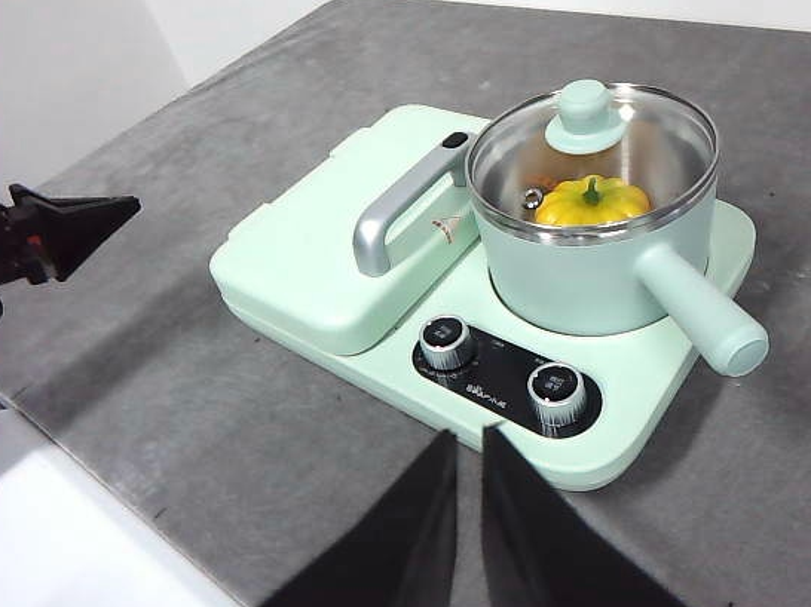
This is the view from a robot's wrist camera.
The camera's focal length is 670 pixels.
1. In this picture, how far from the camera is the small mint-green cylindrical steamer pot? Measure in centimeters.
39.6 cm
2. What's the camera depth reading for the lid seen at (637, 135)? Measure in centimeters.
44.3 cm
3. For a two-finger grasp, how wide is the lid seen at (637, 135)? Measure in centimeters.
9.5 cm
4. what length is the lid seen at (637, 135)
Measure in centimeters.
15.1 cm
